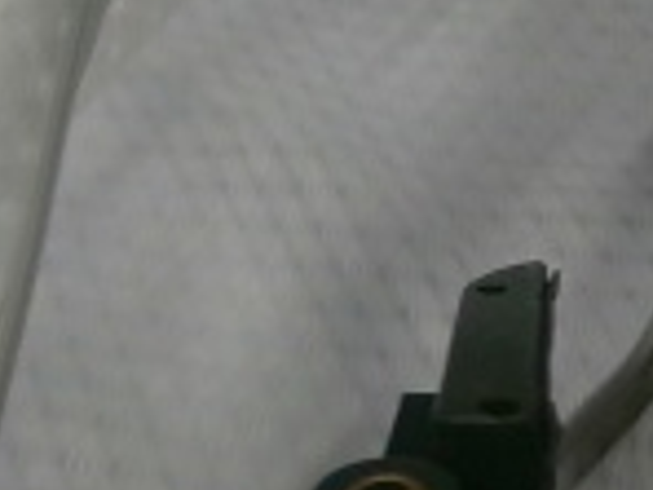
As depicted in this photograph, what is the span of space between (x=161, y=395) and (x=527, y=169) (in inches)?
2.68

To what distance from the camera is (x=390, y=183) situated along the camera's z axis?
0.534 feet

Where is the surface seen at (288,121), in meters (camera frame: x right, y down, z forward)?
(-0.005, -0.021, 0.170)

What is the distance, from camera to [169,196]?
0.164 meters

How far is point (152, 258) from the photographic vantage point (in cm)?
15.7

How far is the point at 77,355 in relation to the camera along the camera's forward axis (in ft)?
0.476

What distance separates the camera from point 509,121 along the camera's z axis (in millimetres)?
166

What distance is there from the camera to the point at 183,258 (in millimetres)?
157

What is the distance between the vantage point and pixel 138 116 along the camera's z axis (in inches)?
6.82

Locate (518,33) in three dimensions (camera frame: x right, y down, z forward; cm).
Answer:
(3.5, -3.9, 17.4)

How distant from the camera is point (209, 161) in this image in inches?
6.62

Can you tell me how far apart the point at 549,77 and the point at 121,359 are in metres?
0.086

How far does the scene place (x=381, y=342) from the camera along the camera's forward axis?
14.2 centimetres

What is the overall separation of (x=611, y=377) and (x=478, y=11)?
82 millimetres

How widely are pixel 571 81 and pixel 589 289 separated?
1.95 inches

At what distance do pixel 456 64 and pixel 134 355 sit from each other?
2.94 inches

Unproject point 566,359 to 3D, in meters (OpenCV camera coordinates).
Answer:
(0.033, 0.016, 0.127)
